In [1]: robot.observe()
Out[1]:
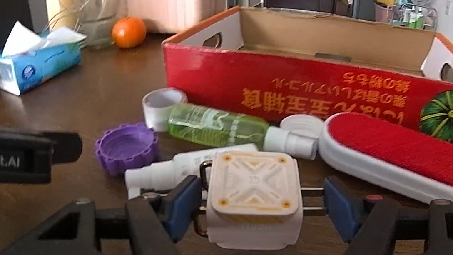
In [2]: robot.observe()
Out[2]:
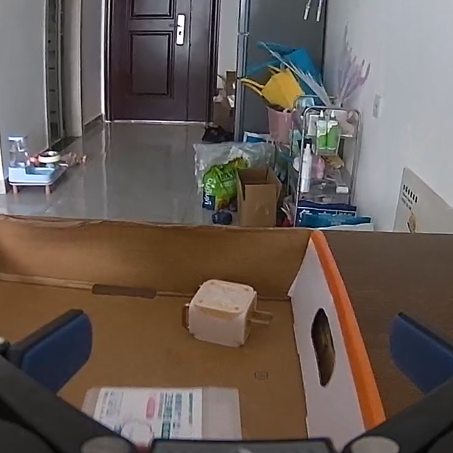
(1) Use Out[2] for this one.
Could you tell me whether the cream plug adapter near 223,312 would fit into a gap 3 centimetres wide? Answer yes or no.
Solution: no
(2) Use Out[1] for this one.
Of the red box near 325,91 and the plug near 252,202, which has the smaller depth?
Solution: the plug
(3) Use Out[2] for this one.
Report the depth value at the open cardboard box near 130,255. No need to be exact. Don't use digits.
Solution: thirty-eight centimetres
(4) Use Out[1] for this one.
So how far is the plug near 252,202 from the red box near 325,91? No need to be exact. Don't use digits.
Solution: seventeen centimetres
